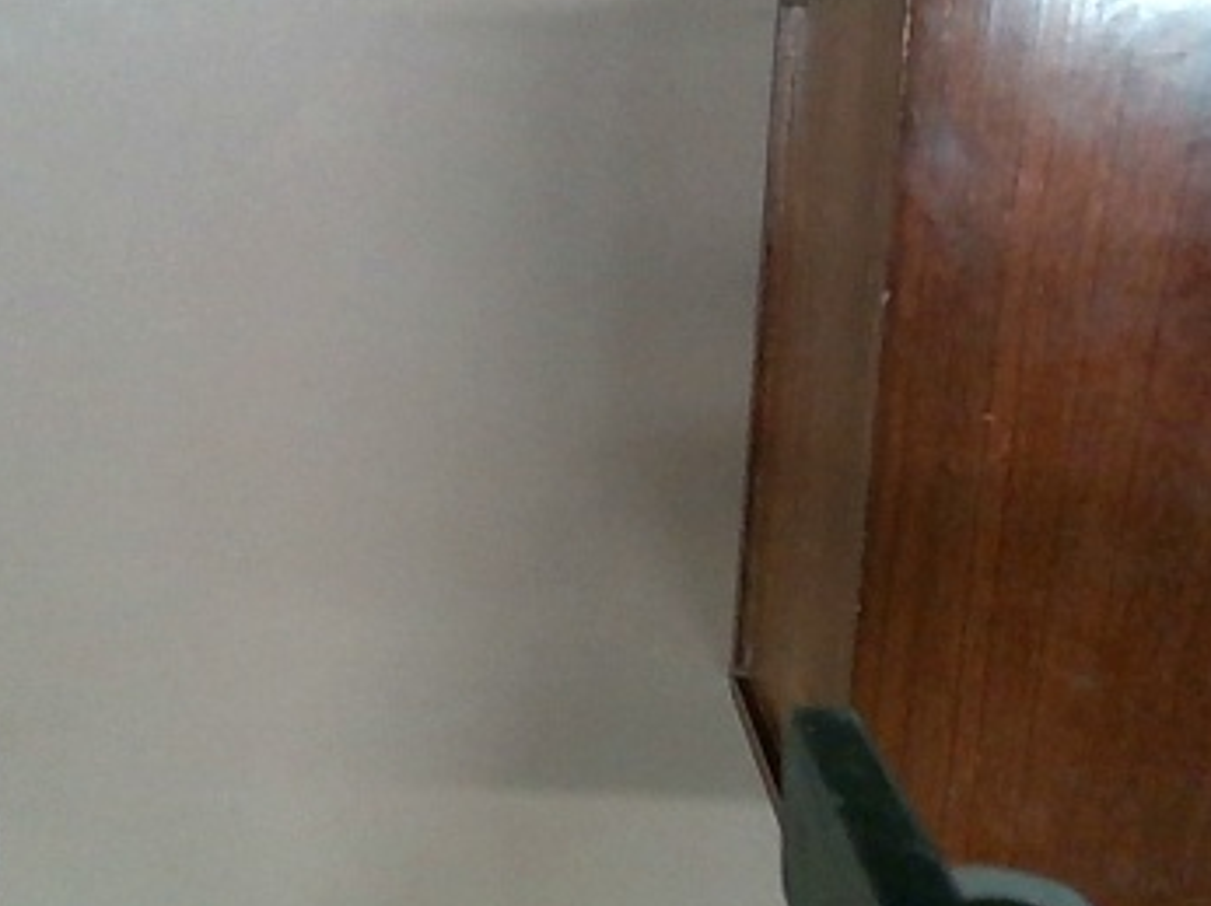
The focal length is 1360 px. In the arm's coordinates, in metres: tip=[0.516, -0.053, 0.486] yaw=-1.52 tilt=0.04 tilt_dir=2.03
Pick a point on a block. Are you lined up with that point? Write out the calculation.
Block: at (1163, 470)
Where the gripper would land: (485, 291)
Offset right in the picture ≈ 0.224 m
Offset up in the picture ≈ -0.037 m
Picture right, in the arm's axes = (cos(yaw), sin(yaw)) = (cos(-1.52), sin(-1.52)) = (0.051, -0.999)
Picture up, in the arm's axes = (-sin(yaw), cos(yaw)) = (0.999, 0.051)
Move = offset right * picture right + offset up * picture up = 0.224 * (0.051, -0.999) + (-0.037) * (0.999, 0.051) = (-0.026, -0.226) m
Target = tip + move = (0.516, -0.053) + (-0.026, -0.226) = (0.490, -0.279) m
Length of the move = sqrt((-0.026)^2 + (-0.226)^2) = 0.227 m
Lined up (within 0.02 m)? 0.227 >= 0.02, so no
